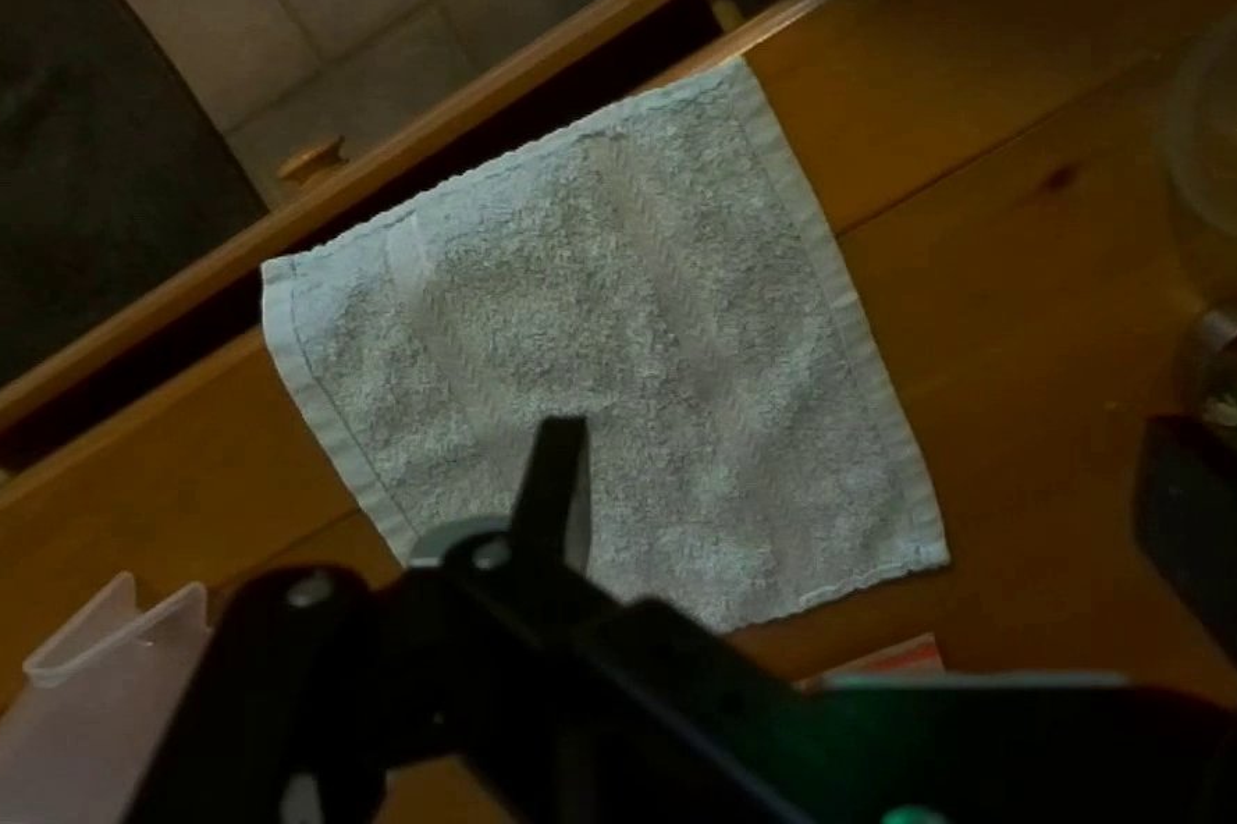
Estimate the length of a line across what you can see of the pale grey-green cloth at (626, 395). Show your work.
Actual size ≈ 23.2 cm
Endpoints: (358, 503), (859, 302)
Size in pixels = √((859 - 358)² + (503 - 302)²) = 540 px
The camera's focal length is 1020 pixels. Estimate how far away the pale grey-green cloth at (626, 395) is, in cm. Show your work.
Depth = focal length · actual size / size in pixels = 1020 · 23.2 / 540 = 43.8 cm
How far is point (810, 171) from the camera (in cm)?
39.9
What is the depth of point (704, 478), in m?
0.439
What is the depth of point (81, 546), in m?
0.455
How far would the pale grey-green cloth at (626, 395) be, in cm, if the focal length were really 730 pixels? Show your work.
Depth = focal length · actual size / size in pixels = 730 · 23.2 / 540 = 31.4 cm
